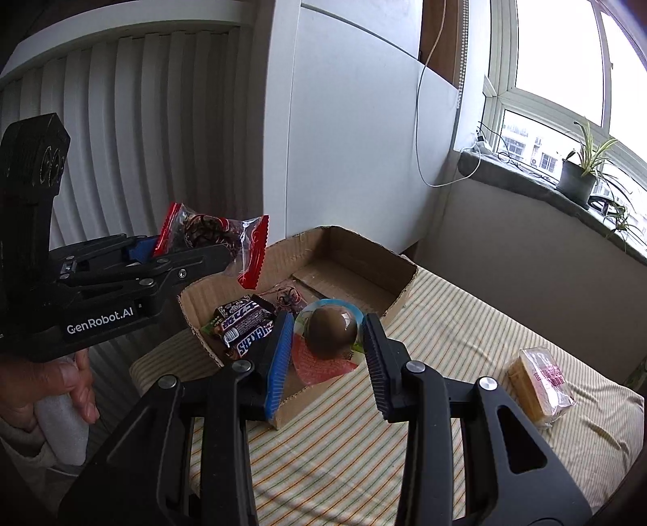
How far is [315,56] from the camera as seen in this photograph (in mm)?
232

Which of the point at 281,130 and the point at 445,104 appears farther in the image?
the point at 445,104

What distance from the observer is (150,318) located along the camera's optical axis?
82 millimetres

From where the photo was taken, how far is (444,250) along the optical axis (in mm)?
790

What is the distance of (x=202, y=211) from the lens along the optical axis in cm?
36.5

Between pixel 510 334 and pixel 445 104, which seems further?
pixel 445 104

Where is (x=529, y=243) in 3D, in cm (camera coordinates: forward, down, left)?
(55.2, -3.6, -60.6)

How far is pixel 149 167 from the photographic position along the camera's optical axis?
0.27 m

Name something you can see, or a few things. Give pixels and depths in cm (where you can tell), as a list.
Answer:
- cardboard box [356, 279]: 37.2 cm
- striped tablecloth [465, 336]: 28.9 cm
- brown domed snack cup [330, 332]: 11.1 cm
- wrapped cake [538, 384]

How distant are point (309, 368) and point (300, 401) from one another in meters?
0.09

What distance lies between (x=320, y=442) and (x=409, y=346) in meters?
0.16

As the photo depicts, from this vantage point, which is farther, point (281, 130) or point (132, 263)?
point (281, 130)

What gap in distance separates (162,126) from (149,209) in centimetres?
12.5

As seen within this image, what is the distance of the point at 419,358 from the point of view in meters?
0.26

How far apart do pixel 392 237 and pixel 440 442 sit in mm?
605

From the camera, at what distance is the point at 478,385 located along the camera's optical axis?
6.3cm

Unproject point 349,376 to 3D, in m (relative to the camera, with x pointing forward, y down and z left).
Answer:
(0.238, 0.127, -0.027)

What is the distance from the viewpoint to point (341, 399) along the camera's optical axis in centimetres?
21.5
